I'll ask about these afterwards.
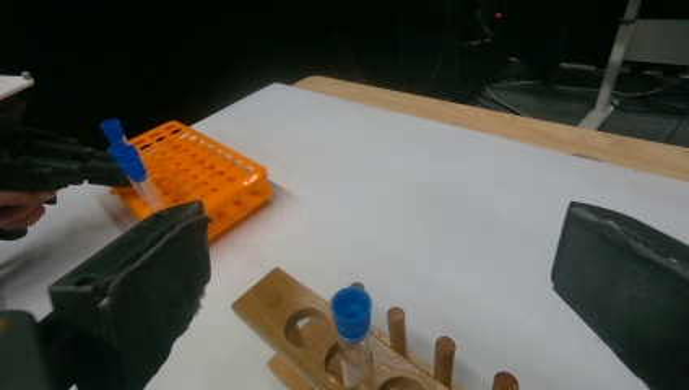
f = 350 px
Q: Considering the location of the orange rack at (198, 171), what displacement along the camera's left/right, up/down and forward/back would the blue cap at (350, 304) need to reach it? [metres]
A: 0.165 left / 0.071 up / 0.250 forward
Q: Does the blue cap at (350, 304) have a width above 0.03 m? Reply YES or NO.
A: NO
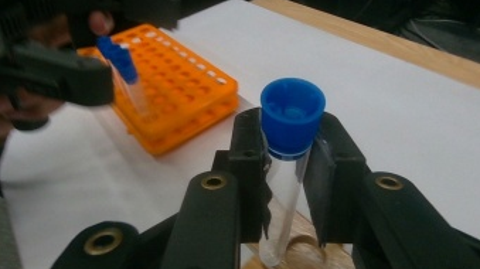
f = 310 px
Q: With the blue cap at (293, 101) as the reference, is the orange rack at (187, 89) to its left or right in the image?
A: left
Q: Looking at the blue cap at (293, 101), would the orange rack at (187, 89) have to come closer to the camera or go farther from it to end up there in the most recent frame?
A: closer
